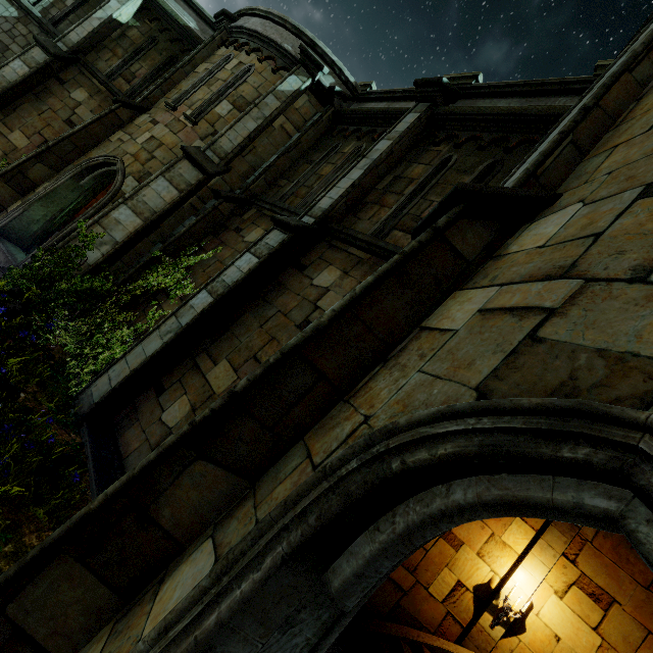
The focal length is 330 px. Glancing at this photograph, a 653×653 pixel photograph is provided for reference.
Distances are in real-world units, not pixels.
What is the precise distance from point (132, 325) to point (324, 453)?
726cm

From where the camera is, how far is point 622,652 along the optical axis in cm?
628

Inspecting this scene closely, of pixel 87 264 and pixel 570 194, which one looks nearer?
pixel 570 194

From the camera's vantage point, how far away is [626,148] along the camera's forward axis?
254cm

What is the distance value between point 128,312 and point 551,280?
8.84 m

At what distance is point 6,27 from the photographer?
1146 centimetres

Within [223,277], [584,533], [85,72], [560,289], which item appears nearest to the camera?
[560,289]

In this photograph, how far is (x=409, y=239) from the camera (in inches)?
230

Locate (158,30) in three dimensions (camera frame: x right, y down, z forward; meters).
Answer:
(-6.25, -11.04, 12.16)

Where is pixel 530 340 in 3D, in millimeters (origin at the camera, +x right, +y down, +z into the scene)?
(1003, 68, 1609)

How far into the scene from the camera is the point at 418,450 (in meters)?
1.49

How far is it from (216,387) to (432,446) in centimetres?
459

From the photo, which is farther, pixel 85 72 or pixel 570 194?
pixel 85 72

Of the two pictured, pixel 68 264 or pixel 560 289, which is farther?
pixel 68 264

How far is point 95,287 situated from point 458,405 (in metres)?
8.54

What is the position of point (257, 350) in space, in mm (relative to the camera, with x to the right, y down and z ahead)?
(-1177, 410, 5582)

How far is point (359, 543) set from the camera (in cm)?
162

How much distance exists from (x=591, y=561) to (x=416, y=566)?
12.1ft

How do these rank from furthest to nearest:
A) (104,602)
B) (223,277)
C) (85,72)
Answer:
(85,72) → (223,277) → (104,602)

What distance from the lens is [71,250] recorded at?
283 inches

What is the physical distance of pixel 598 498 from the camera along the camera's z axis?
3.67ft

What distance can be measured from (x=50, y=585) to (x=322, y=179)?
27.7 ft

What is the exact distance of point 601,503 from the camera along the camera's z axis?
3.63 ft
